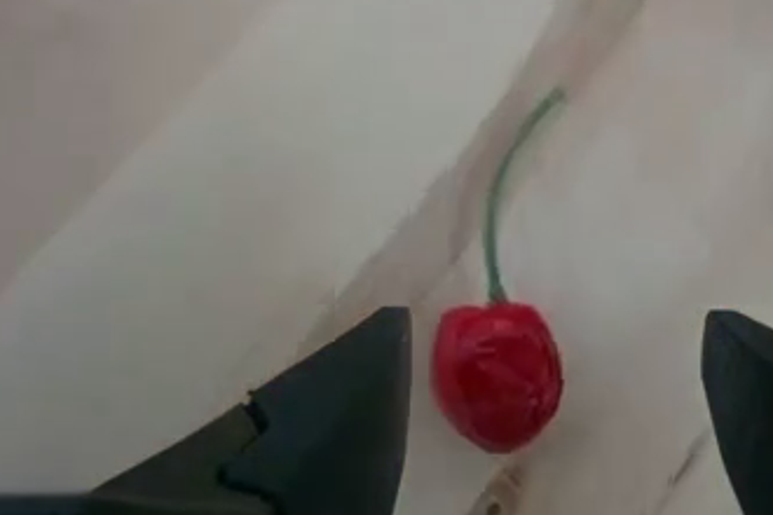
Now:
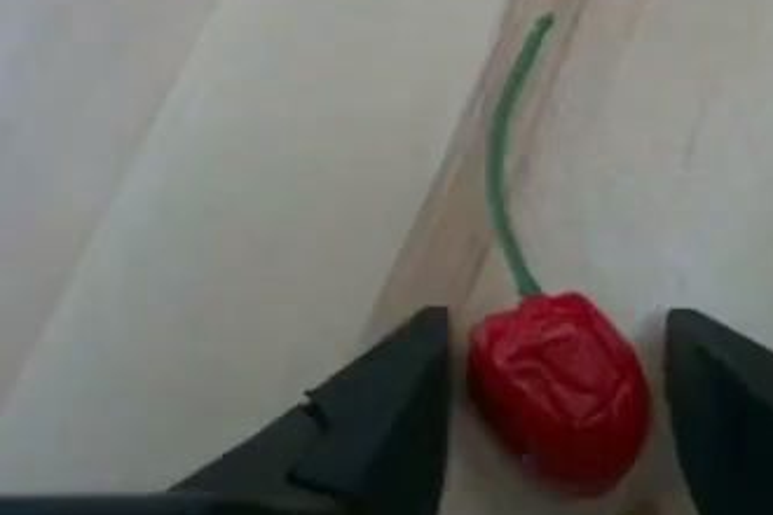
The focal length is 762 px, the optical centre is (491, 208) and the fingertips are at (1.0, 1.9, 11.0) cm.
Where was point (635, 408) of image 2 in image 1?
[552, 397]
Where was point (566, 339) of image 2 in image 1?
[516, 338]
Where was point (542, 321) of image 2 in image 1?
[501, 321]
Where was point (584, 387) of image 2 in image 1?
[522, 376]
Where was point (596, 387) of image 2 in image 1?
[530, 377]
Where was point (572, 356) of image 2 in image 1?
[518, 352]
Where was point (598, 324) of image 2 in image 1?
[541, 331]
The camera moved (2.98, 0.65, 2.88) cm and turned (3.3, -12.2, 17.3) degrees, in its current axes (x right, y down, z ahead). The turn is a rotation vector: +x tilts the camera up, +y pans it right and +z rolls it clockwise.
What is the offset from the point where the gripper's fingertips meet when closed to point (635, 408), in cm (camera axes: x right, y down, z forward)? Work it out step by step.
Match in image 1: (552, 397)
Lens distortion: small
With the camera's turn undone = (552, 397) rotated by (-3.3, 12.2, -17.3) degrees = (786, 400)
Parallax in x = 786 - 635 = 151 px
Pixels from centre = 786 - 491 = 295 px
Depth = (focal length * move right - pixels from centre * move ahead) / parallax = (762 * 2.98 - 295 * 2.88) / 151 = (2270.76 - 849.6) / 151 = 1421.16 / 151 = 9.4 cm
Right of the camera = (x - centre x) * depth / focal length = (635 - 491) * 9.4 / 762 = 1.8 cm
Down from the camera = (y - centre y) * depth / focal length = (408 - 208) * 9.4 / 762 = 2.5 cm
From the fingertips = (right, down, depth) - fingertips = (1.8, 2.5, 9.4) - (1.0, 1.9, 11.0) = (0.8, 0.6, -1.6) cm
If I closed now, would that point be between the fingertips? yes
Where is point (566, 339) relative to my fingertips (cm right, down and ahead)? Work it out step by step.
Match in image 1: (516, 338)
Lens distortion: small
With the camera's turn undone = (516, 338) rotated by (-3.3, 12.2, -17.3) degrees = (728, 350)
Parallax in x = 728 - 566 = 162 px
Pixels from centre = 728 - 491 = 237 px
Depth = (focal length * move right - pixels from centre * move ahead) / parallax = (762 * 2.98 - 237 * 2.88) / 162 = (2270.76 - 682.56) / 162 = 1588.2 / 162 = 9.8 cm
Right of the camera = (x - centre x) * depth / focal length = (566 - 491) * 9.8 / 762 = 1.0 cm
Down from the camera = (y - centre y) * depth / focal length = (339 - 208) * 9.8 / 762 = 1.7 cm
From the fingertips = (right, down, depth) - fingertips = (1.0, 1.7, 9.8) - (1.0, 1.9, 11.0) = (0.0, -0.2, -1.2) cm
If I closed now, would that point be between the fingertips? yes
